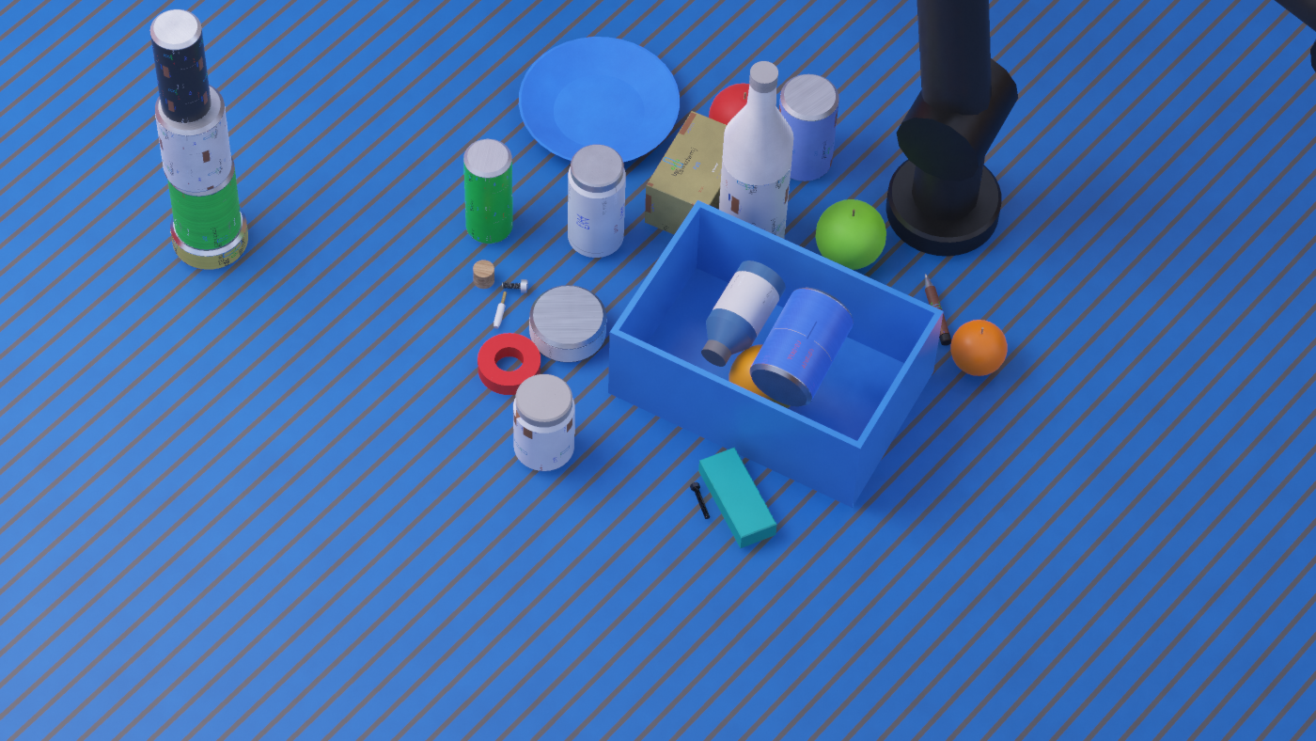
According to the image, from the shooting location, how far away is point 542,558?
3818mm

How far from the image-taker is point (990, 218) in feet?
13.235

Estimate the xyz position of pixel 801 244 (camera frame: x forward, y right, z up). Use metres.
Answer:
(4.051, 0.162, 0.143)

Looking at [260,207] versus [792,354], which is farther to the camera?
[260,207]

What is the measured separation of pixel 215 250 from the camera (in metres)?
3.983

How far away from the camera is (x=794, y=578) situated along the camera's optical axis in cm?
381.2

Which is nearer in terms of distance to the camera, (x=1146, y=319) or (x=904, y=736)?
(x=904, y=736)

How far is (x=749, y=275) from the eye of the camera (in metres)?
3.886

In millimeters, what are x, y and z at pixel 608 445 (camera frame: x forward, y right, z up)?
(3898, -54, -81)

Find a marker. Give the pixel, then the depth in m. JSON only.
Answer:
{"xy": [937, 305], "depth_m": 3.995}

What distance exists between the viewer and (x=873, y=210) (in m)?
4.001

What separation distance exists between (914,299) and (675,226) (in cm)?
32.0

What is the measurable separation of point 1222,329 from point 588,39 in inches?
31.70

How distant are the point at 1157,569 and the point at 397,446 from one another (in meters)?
0.829

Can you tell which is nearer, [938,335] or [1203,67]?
[938,335]

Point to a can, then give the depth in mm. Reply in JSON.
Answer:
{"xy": [180, 66], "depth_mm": 3717}

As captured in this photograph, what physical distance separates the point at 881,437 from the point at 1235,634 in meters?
0.428

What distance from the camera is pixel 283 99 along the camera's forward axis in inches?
163.15

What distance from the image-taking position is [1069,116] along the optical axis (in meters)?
4.160
